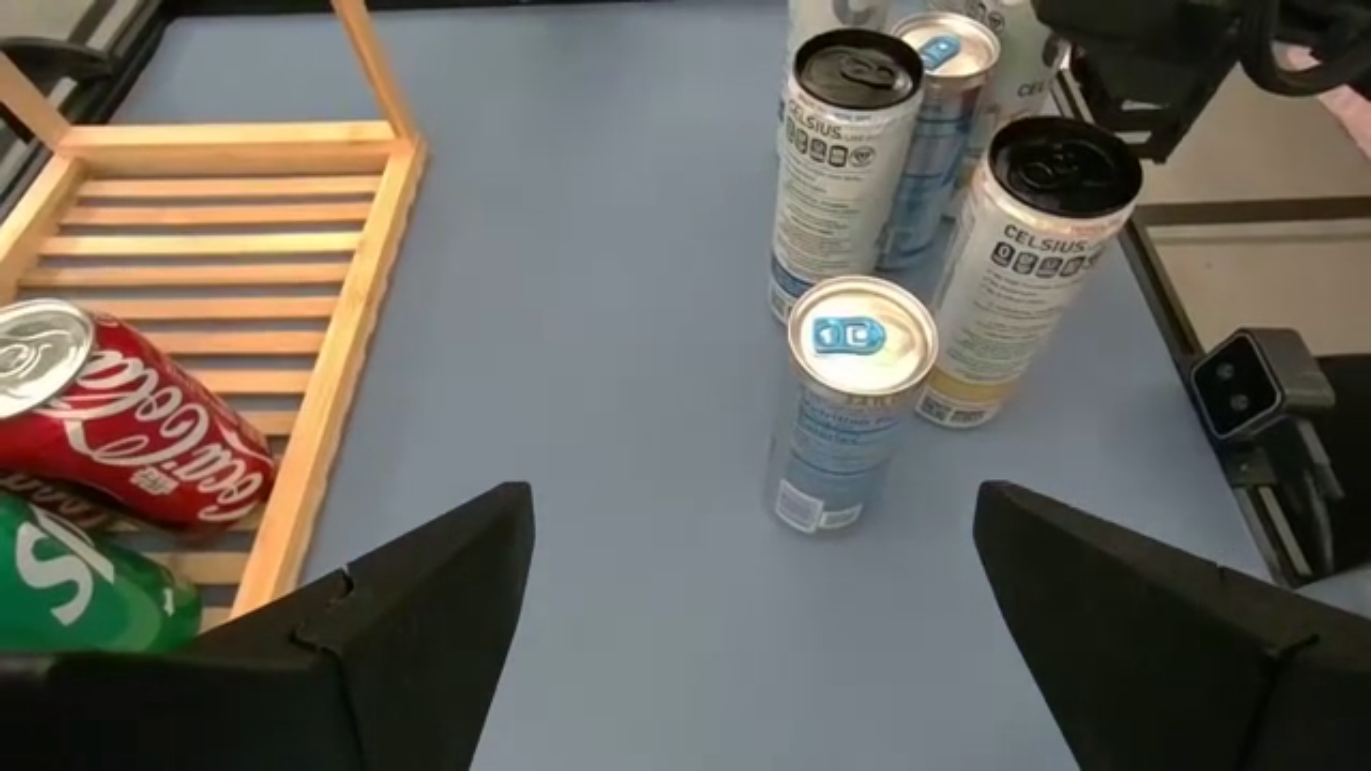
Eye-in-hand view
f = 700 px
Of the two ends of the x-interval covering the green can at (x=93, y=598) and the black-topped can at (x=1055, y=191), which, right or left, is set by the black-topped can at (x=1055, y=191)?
right

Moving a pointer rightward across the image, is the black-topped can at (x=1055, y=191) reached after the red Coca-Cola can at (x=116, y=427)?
yes

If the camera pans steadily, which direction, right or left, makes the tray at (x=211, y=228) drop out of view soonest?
right

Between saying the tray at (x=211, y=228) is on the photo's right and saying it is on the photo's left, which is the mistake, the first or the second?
the first

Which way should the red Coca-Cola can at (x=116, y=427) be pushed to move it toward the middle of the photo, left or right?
right

